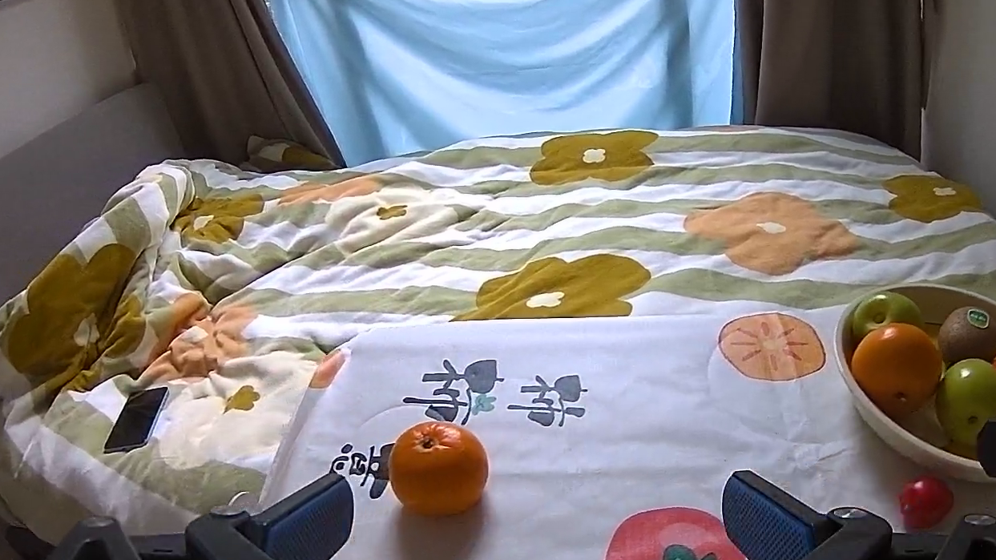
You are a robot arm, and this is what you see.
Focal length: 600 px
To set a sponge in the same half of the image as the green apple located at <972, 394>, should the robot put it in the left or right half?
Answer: right
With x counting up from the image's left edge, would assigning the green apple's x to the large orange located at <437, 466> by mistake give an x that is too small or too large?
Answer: too large
